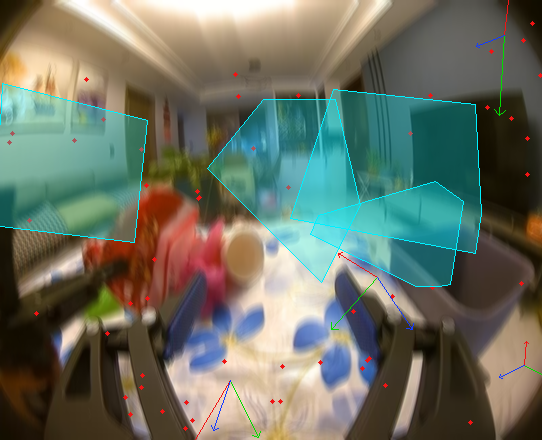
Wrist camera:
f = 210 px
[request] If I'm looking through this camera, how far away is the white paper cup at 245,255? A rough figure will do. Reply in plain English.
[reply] In camera coordinates, the white paper cup at 245,255 has a depth of 277 millimeters.
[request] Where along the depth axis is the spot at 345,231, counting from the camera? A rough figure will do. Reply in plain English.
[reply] The spot at 345,231 lies at roughly 450 millimeters from the camera.
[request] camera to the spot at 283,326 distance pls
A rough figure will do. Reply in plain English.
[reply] The photo places the spot at 283,326 at a depth of 188 millimeters.
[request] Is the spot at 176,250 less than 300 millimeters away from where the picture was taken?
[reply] yes
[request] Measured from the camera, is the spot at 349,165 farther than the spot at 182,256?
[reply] yes
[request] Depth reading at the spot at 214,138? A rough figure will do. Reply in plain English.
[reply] From where the picture was taken, the spot at 214,138 is about 3484 millimeters away.
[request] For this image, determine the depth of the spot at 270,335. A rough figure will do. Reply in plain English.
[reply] The distance from the camera to the spot at 270,335 is 180 millimeters.
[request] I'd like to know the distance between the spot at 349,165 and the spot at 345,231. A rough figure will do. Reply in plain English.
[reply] Straight-line distance, the spot at 349,165 to the spot at 345,231: 4085 millimeters.
